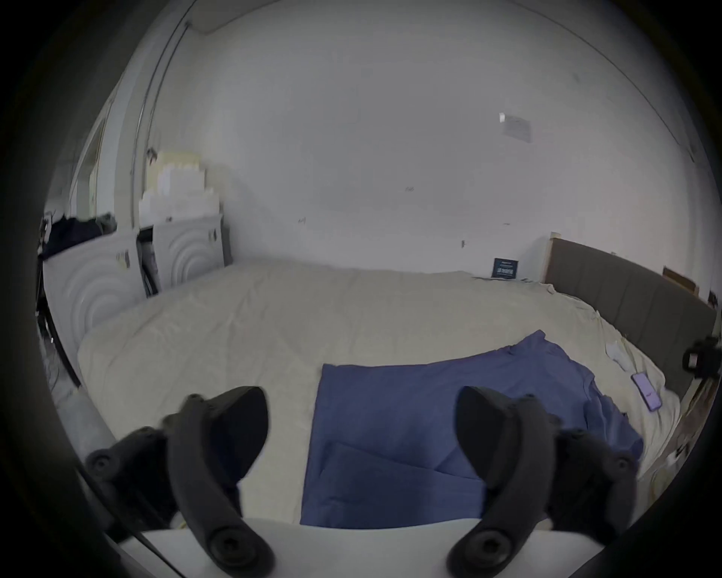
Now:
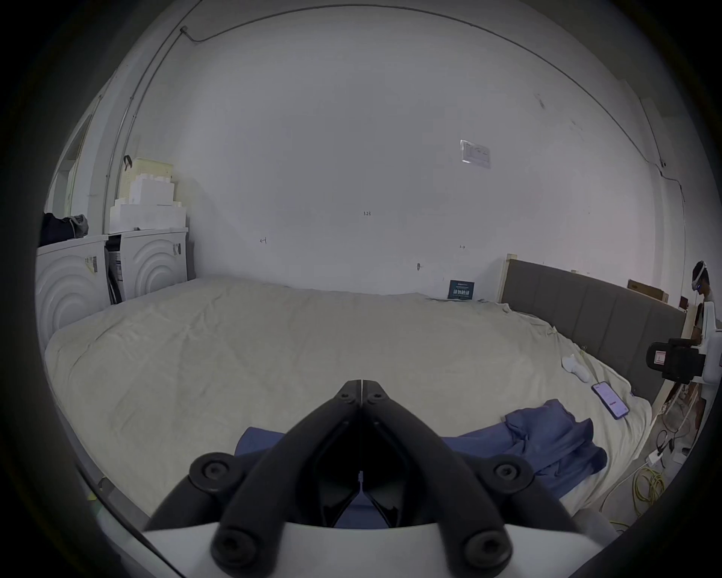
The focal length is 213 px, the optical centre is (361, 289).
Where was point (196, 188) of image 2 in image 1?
[226, 174]
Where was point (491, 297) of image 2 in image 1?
[535, 276]
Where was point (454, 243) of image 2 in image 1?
[498, 220]
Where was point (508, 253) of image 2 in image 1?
[552, 231]
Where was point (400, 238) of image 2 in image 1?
[443, 214]
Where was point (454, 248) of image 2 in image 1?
[498, 225]
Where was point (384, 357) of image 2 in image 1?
[440, 340]
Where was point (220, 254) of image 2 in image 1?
[257, 238]
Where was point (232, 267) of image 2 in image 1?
[271, 249]
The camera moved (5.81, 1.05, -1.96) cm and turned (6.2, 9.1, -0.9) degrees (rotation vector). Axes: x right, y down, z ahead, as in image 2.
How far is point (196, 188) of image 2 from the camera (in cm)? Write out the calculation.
Same point in image 1: (226, 174)
Lens distortion: too large to triangulate
Estimated depth: about 115.3 cm
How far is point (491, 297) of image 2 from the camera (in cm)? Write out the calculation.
Same point in image 1: (535, 276)
Lens distortion: too large to triangulate
Estimated depth: about 127.6 cm
